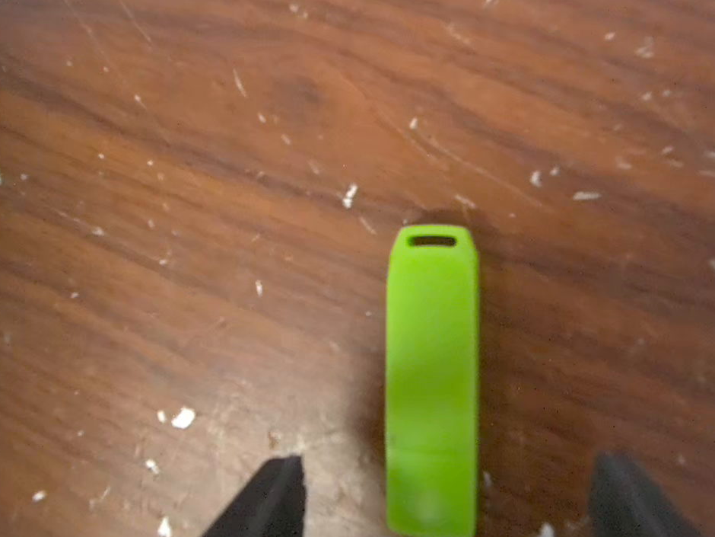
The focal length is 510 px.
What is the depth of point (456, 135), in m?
0.12
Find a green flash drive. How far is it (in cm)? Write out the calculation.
Pixel: (435, 259)
Edges: (386, 382), (478, 383)
Size in pixels = √((478 − 386)² + (383 − 382)²) = 92 px
Real size ≈ 1.9 cm
Distance from the camera = focal length × real size ÷ size in pixels = 510 × 1.9 ÷ 92 = 10.5 cm
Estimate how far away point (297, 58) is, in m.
0.12
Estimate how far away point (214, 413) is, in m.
0.12
